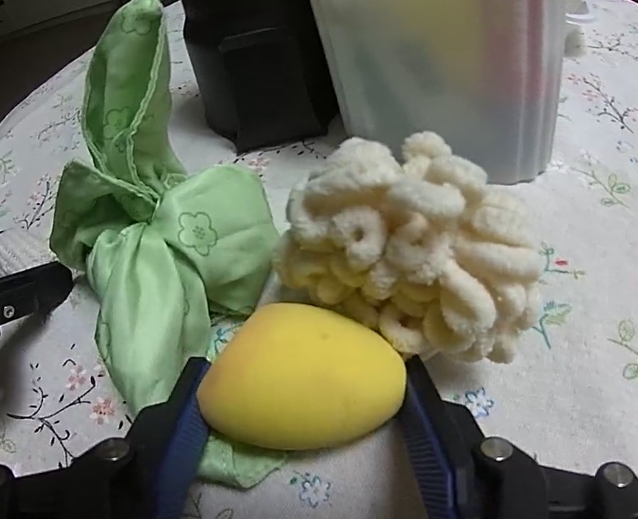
Operator: The spot at pixel [263, 341] further away than the spot at pixel [158, 102]?
Robot: nope
Operator: How far does the camera sit from the spot at pixel [183, 312]?
Robot: 118 millimeters
Operator: Tell me how far into the scene the spot at pixel [3, 50] sits, measured from the camera.
Robot: 2652 millimeters
Operator: Compute the depth of the spot at pixel [58, 88] in camera coordinates.
Robot: 340 millimeters
